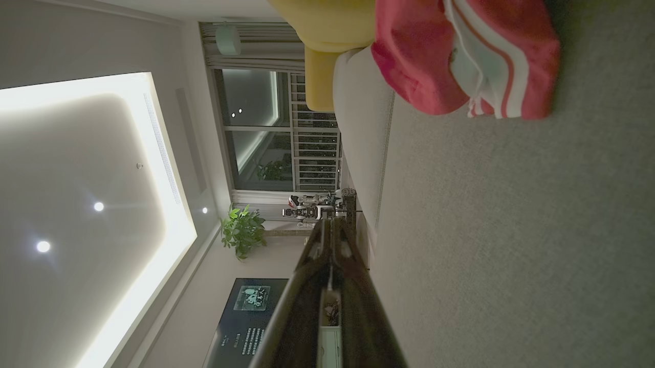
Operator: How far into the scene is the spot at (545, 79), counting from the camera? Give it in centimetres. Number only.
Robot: 12.7
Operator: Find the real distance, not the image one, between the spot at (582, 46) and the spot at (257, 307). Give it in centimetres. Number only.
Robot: 314.0
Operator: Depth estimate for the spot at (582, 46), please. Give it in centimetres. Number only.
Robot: 11.1
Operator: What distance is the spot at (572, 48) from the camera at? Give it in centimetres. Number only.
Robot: 11.5
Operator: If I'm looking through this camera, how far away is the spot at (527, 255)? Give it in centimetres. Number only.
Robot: 14.8
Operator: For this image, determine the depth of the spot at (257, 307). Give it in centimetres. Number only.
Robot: 275.8
